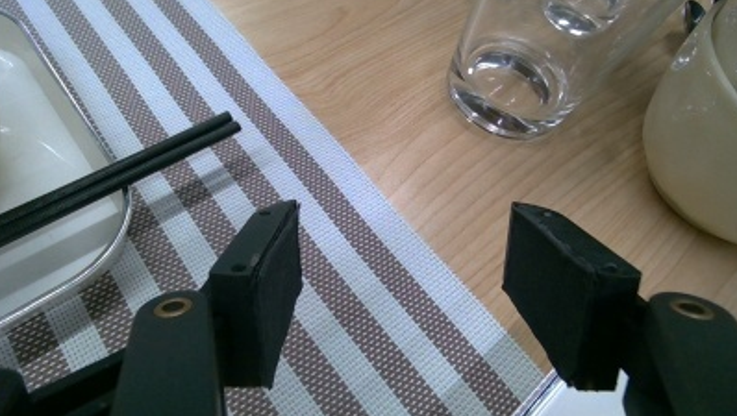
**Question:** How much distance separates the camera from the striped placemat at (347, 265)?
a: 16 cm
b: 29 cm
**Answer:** a: 16 cm

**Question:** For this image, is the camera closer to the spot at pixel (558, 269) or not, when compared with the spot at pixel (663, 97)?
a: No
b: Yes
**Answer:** b: Yes

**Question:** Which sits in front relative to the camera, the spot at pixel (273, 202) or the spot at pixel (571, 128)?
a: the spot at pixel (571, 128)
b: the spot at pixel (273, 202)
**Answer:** b: the spot at pixel (273, 202)

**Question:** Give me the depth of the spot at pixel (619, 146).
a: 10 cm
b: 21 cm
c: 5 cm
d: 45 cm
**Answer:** b: 21 cm

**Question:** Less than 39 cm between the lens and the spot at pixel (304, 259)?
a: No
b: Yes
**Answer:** b: Yes

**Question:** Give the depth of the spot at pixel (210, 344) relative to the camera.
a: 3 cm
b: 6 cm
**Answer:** b: 6 cm

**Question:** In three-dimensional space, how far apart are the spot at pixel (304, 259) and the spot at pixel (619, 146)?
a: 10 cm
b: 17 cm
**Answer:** b: 17 cm

